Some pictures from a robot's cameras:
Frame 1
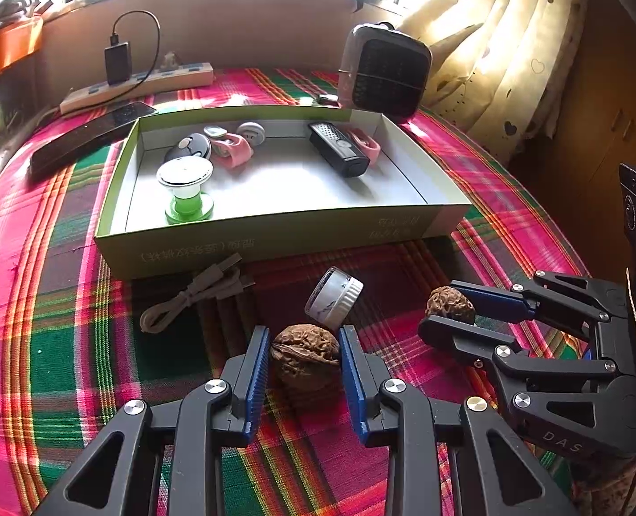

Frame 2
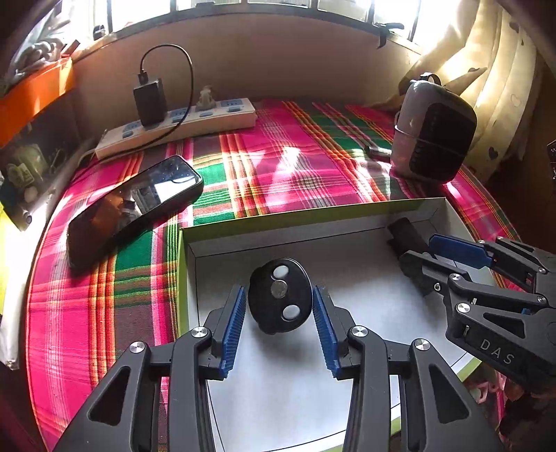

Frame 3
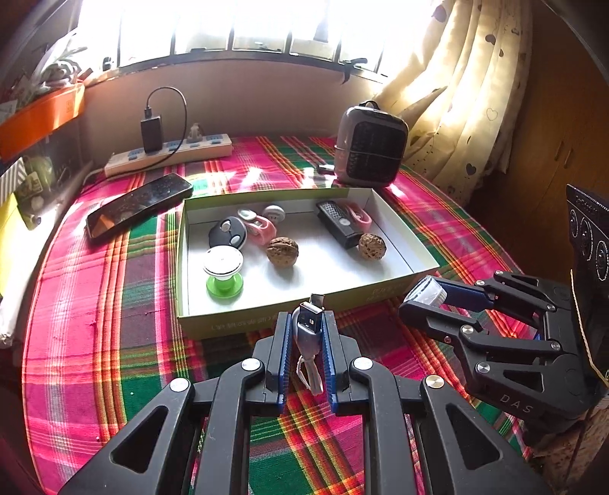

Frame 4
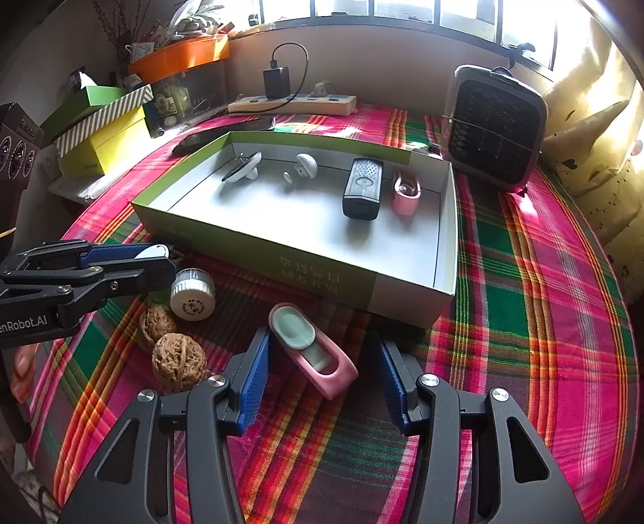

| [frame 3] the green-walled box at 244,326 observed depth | 163 millimeters |
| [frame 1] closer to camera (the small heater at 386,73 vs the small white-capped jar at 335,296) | the small white-capped jar |
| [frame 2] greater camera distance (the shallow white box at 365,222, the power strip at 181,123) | the power strip |
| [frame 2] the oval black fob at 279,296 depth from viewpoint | 116 millimeters |
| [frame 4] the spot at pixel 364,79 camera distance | 424 millimeters |
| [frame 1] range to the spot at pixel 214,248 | 130 millimeters |
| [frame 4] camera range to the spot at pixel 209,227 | 135 millimeters |
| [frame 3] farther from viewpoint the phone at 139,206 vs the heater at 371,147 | the heater |
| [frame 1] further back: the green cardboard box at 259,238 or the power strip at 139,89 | the power strip |
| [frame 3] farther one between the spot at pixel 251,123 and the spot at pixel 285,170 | the spot at pixel 251,123 |
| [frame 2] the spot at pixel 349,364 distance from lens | 64 millimeters |
